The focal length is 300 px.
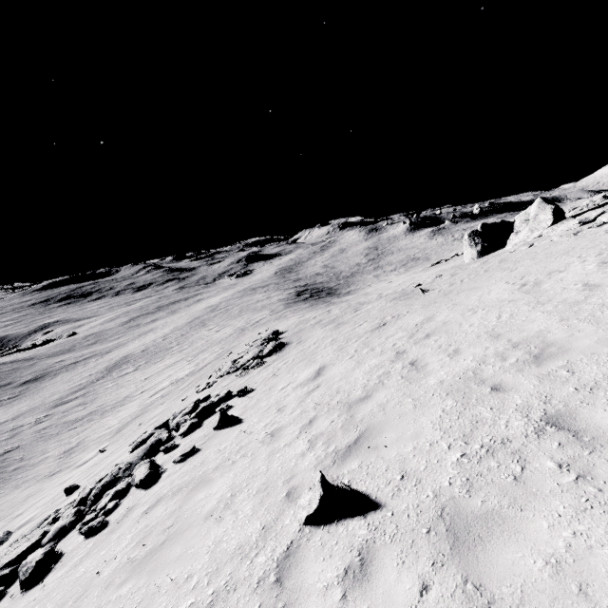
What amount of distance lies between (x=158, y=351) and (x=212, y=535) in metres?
39.8

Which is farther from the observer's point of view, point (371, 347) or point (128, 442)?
point (128, 442)

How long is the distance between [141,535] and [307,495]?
13.8ft

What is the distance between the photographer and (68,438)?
22.4 m

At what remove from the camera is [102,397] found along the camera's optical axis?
2941 centimetres

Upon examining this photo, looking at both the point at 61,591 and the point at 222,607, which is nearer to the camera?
the point at 222,607

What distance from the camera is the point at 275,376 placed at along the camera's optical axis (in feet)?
44.4

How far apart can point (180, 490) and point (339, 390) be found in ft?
15.5

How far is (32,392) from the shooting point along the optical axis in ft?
133

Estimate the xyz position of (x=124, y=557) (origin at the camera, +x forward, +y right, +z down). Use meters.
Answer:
(5.91, -3.48, 4.93)

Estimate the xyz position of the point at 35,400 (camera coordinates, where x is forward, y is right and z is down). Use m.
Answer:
(35.88, -31.67, 11.38)

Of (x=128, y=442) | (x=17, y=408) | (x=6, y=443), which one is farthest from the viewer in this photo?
(x=17, y=408)

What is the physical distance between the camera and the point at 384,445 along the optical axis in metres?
5.43

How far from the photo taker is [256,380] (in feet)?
47.6

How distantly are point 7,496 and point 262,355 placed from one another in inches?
640

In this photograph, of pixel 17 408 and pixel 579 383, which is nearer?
pixel 579 383

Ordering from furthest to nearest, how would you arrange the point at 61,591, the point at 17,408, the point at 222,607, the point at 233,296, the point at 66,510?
the point at 233,296, the point at 17,408, the point at 66,510, the point at 61,591, the point at 222,607

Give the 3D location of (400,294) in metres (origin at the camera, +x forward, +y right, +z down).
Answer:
(21.98, 6.97, -0.65)

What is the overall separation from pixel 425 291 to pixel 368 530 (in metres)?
16.6

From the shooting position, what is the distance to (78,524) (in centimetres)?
860

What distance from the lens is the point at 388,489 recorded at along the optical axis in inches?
174

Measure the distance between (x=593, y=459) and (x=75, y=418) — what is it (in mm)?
32781

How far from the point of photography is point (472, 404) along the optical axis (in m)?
5.49
